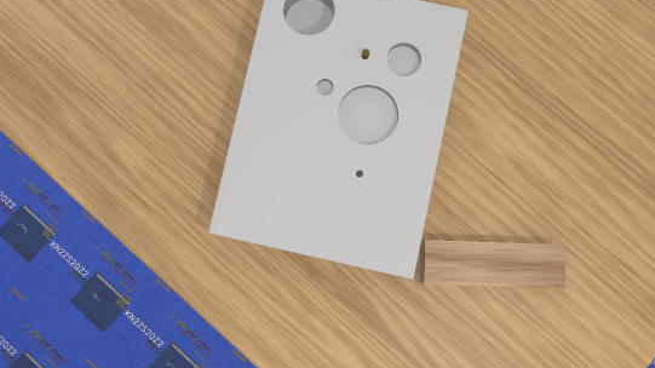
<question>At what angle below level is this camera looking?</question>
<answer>84 deg</answer>
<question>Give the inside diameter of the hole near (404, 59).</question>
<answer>2.7 cm</answer>
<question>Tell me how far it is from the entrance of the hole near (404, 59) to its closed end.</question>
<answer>0.9 cm</answer>
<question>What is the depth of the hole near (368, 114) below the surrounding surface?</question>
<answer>0.8 cm</answer>
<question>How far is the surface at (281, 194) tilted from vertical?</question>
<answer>90 deg</answer>
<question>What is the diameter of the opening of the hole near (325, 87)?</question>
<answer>1.4 cm</answer>
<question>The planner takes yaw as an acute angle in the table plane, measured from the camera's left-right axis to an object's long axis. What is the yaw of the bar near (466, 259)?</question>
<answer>2 deg</answer>
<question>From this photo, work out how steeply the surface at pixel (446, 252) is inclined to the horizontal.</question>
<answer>0 deg</answer>
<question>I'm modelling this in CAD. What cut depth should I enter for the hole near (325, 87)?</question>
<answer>0.7 cm</answer>
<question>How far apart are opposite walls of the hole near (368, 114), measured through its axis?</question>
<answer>4.8 cm</answer>
